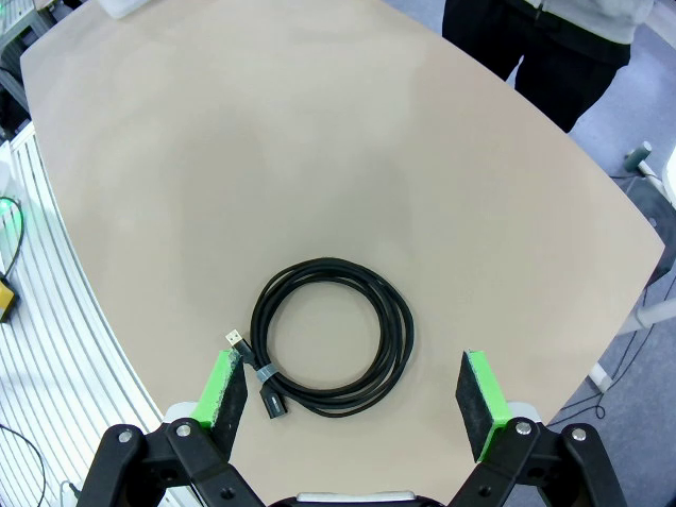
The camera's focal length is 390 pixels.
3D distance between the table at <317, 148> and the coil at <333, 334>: 0.218 metres.
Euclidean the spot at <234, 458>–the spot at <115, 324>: 0.203 metres.
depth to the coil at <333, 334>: 0.376 metres.
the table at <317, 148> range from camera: 0.448 metres.
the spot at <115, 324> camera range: 0.390 metres.
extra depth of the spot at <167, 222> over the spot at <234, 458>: 0.089 metres.
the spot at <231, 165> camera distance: 0.447 metres.
